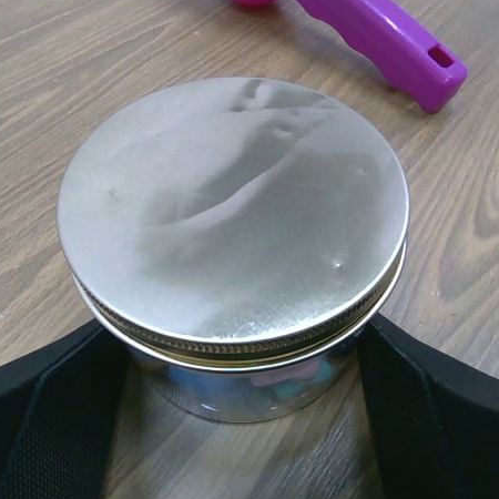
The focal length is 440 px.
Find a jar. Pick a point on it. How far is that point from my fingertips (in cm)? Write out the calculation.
Where the fingertips would meet: pixel (243, 315), depth: about 14.9 cm
Jar: pixel (233, 211), depth: about 9.7 cm
Forward = object depth - fingertip depth = 9.7 - 14.9 = -5.2 cm
Right of the fingertips: about 0.0 cm
Down from the fingertips: about -3.0 cm
Total distance = sqrt(forward^2 + right^2 + down^2) = sqrt((-5.2)^2 + 0.0^2 + (-3.0)^2) = 6.0 cm
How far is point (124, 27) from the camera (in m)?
0.25
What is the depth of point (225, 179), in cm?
10.2
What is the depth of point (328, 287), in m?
0.09
